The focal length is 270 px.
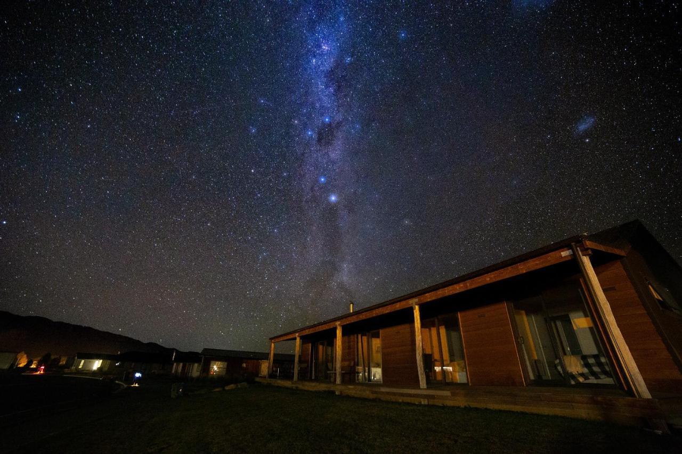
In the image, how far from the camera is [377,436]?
14.5ft

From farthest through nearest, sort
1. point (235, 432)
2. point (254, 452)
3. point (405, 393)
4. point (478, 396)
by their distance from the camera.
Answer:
1. point (405, 393)
2. point (478, 396)
3. point (235, 432)
4. point (254, 452)

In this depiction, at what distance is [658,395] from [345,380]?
1239cm

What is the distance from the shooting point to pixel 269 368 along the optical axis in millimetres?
19297

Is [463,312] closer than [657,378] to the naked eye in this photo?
No

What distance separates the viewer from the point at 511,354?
7582mm

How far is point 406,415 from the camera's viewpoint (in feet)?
19.4

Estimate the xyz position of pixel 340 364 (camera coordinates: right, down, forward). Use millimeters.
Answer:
(-35, 5978, 11852)

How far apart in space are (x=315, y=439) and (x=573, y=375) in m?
7.64

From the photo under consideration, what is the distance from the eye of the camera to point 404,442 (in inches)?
159

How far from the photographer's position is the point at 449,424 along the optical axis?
4.91m

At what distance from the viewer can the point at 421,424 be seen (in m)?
4.97

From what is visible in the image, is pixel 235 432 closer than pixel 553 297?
Yes

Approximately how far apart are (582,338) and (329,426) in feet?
28.3

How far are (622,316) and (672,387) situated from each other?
1.44 meters

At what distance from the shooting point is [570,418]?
4.87 metres

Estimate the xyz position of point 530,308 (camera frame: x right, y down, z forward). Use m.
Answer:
(6.21, 2.67, 8.94)

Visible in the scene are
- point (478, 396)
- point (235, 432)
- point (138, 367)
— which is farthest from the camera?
point (138, 367)

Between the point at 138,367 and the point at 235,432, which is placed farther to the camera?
the point at 138,367

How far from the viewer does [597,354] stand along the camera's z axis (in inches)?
310

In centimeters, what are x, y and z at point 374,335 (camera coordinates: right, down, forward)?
(171, 559, 1401)

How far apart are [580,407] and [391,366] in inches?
303

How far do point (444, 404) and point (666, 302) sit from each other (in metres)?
6.67
